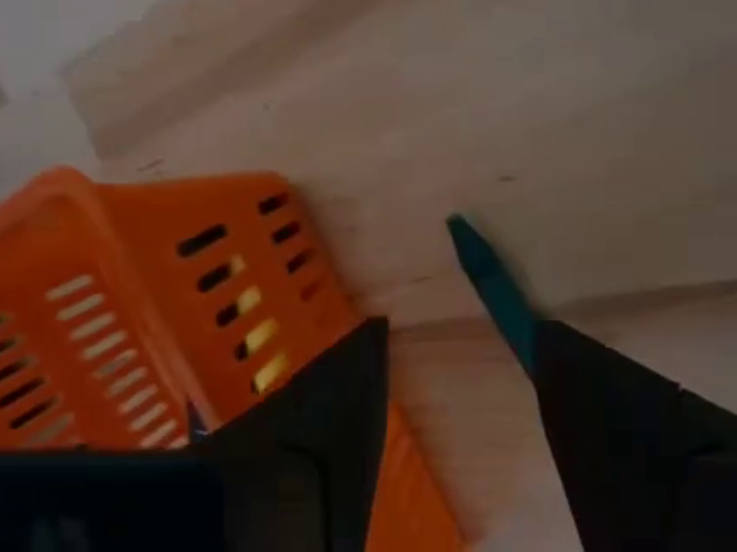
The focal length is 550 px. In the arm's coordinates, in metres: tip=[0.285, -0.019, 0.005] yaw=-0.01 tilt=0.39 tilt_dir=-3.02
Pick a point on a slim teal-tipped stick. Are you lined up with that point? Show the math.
Slim teal-tipped stick: at (490, 290)
Spot straight below the gripper: (492, 307)
Gap right in the image ≈ -0.001 m
Gap up in the image ≈ 0.004 m
Image right, in the arm's axes = (cos(yaw), sin(yaw)) = (cos(-0.01), sin(-0.01)) = (1.000, -0.010)
Image up, in the arm's axes = (-sin(yaw), cos(yaw)) = (0.010, 1.000)
Move = gap right * image right + gap up * image up = -0.001 * (1.000, -0.010) + 0.004 * (0.010, 1.000) = (-0.001, 0.004) m
Target = tip + move = (0.285, -0.019) + (-0.001, 0.004) = (0.284, -0.015) m
Length of the move = sqrt((-0.001)^2 + 0.004^2) = 0.004 m
Lined up (within 0.02 m)? 0.004 < 0.02, so yes
